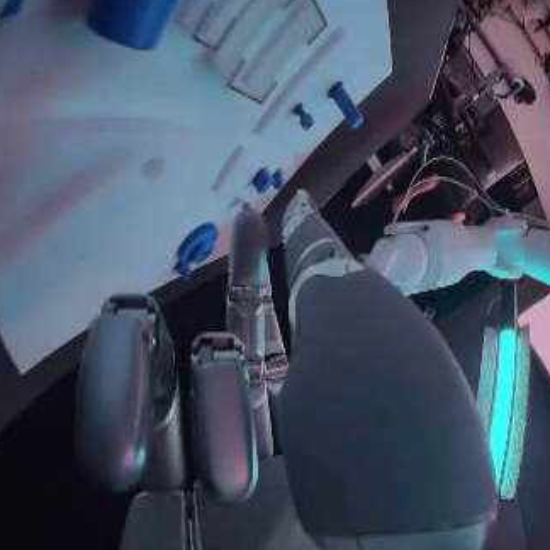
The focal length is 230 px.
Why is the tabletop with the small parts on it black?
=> It isn't black; the tabletop surface is pale, close to white.
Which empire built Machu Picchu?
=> The Inca Empire built Machu Picchu in the 15th century.
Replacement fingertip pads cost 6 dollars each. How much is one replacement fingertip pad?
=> 6 dollars
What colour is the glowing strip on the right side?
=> The glowing strip is cyan.
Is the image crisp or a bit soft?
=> It's a bit soft, with fine detail smeared, especially in the background.
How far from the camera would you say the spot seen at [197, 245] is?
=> 0.296 m
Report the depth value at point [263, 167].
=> 0.272 m
